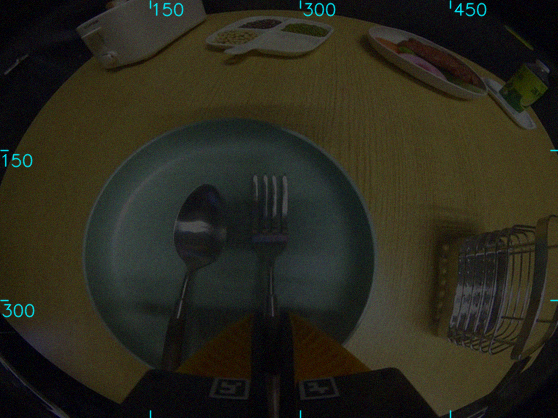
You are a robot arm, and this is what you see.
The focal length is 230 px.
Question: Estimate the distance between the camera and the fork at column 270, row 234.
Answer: Roughly 15.2 cm from the viewpoint.

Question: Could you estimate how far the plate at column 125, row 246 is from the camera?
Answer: It's about 14.7 cm away.

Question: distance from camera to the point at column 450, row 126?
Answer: Close to 19.5 cm.

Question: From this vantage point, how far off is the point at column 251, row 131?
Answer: Approximately 16.4 cm.

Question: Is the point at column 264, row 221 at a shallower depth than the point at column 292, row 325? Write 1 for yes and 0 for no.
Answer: 0

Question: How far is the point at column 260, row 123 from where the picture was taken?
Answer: 15.9 cm.

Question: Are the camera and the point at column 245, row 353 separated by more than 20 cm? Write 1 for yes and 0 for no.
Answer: 0

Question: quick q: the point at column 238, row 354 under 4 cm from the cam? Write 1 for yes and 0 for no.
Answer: 0

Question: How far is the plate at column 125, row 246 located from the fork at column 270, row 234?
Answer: Estimated: 11.0 cm.

